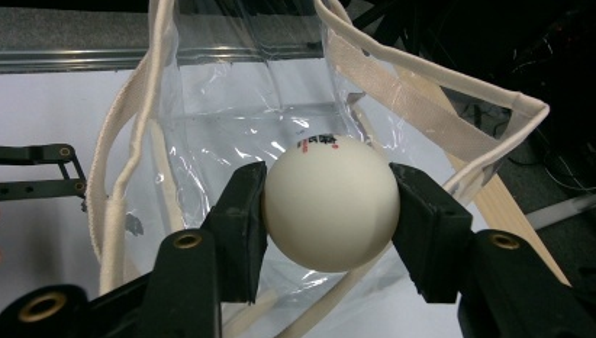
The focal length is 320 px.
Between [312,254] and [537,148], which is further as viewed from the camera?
[537,148]

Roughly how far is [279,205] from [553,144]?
1768 mm

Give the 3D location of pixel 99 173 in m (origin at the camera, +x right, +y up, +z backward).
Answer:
(-0.091, -0.002, -0.145)

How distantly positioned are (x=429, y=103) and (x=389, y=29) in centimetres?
134.5

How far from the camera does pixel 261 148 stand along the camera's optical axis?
347 millimetres

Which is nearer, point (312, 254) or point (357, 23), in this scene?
point (312, 254)

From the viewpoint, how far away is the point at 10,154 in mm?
172

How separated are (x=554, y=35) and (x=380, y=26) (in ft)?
2.67

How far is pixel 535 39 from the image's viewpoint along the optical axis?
1427mm

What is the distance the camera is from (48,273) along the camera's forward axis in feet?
0.79

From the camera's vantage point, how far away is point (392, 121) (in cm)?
41.9

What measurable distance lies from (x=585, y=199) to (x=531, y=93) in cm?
61.2

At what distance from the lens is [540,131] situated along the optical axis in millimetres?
1507

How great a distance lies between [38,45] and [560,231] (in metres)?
2.06

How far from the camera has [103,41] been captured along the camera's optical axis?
109.5 cm

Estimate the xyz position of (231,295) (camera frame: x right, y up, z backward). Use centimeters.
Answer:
(-1.6, -3.0, -7.5)

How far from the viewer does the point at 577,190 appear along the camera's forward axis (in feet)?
4.57

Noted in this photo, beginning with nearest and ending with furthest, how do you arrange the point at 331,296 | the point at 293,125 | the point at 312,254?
the point at 312,254, the point at 331,296, the point at 293,125

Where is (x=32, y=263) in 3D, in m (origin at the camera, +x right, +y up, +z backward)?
(-0.204, -0.073, -0.243)

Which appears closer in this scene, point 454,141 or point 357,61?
point 454,141

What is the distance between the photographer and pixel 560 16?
1.35 metres

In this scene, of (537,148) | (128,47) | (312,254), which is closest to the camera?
(312,254)

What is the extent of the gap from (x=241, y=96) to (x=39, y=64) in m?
1.01
